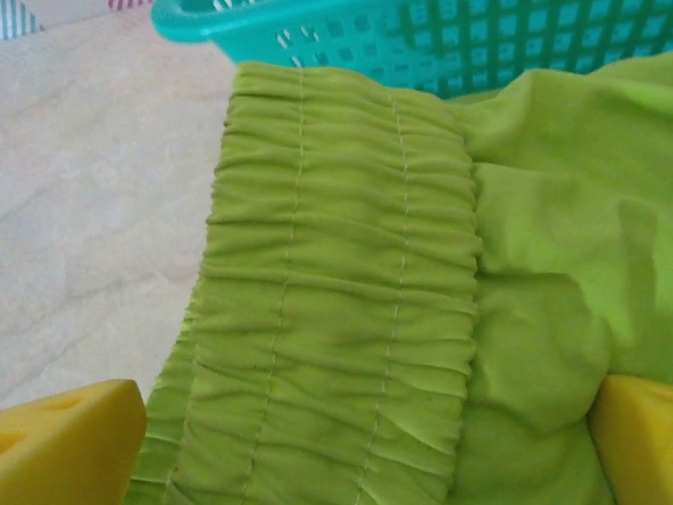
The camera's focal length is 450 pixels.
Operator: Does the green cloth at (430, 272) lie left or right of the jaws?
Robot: right
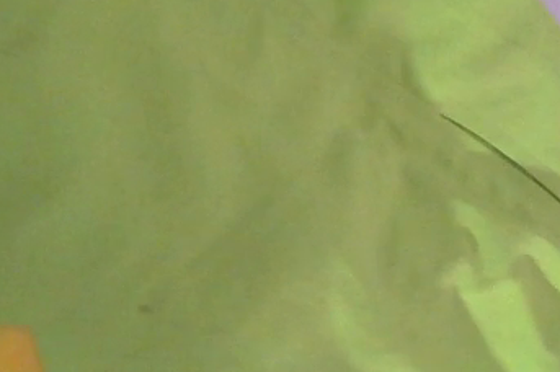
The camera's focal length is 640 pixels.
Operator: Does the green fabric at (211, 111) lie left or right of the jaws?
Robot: left
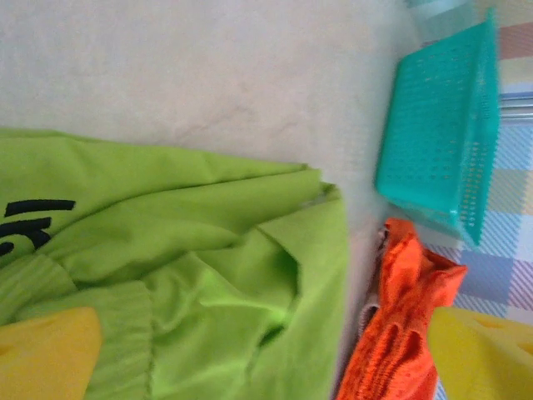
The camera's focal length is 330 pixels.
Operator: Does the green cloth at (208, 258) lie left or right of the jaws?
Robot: left
